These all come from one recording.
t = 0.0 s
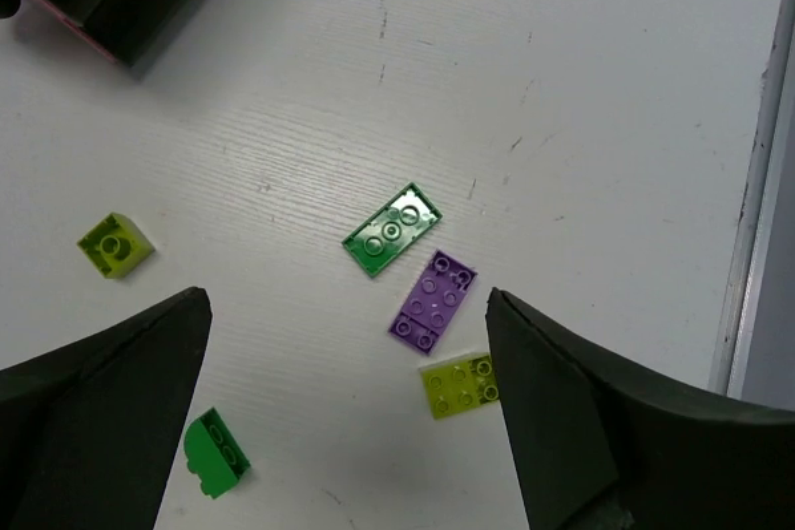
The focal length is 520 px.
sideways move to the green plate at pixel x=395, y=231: right by 23 millimetres
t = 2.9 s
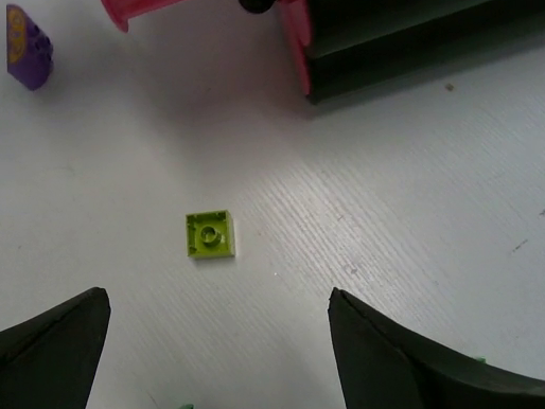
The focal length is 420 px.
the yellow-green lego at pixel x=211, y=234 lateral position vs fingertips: left by 13 millimetres
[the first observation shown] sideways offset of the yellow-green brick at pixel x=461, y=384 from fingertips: right by 65 millimetres
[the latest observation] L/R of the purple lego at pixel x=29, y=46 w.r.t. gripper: left
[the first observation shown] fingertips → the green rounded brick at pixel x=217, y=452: 224 millimetres
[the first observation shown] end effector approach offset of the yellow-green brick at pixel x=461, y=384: 60 millimetres
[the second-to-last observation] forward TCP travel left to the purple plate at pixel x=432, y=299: 105 millimetres
